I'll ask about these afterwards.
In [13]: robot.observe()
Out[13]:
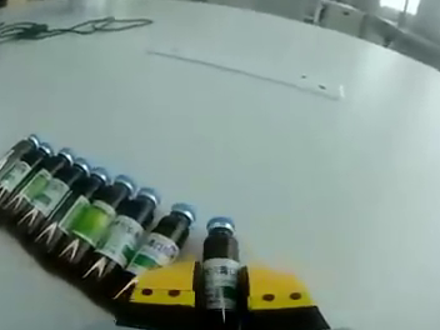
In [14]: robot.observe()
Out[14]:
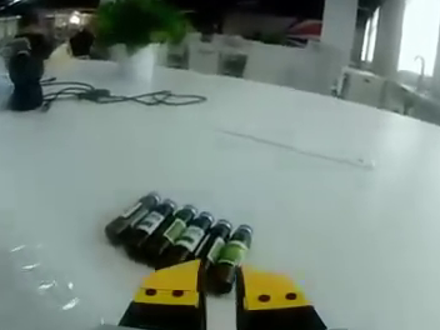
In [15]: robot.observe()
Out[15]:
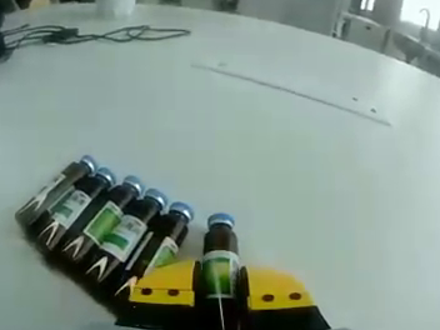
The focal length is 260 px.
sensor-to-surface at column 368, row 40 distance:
219.3 cm
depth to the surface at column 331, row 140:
25.4 cm
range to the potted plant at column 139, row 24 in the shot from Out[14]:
72.0 cm
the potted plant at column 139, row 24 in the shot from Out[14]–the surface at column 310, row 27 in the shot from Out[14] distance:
491.5 cm
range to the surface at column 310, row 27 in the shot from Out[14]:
453.4 cm
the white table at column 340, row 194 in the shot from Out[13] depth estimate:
18.6 cm
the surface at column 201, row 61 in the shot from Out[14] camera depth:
408.3 cm
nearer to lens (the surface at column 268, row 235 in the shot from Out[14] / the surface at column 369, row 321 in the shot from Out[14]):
the surface at column 369, row 321 in the shot from Out[14]
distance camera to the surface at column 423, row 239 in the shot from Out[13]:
15.2 cm
